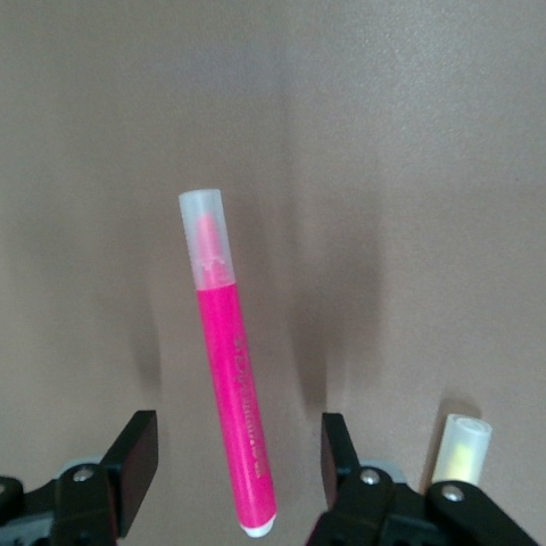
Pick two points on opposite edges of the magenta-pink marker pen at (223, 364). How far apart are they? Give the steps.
Real size ≈ 1.4 cm
Opposite edges: (210, 367), (249, 359)
Apparent size = sqrt((249 - 210)^2 + (367 - 359)^2) = 40 px
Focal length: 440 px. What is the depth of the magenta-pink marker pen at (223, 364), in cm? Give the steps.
Distance from the camera = focal length * real size / apparent size = 440 * 1.4 / 40 = 15.4 cm
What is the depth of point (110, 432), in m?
0.18
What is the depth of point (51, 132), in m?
0.17
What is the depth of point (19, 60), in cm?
16.7
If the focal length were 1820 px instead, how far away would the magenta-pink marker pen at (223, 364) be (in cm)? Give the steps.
Distance from the camera = focal length * real size / apparent size = 1820 * 1.4 / 40 = 63.7 cm
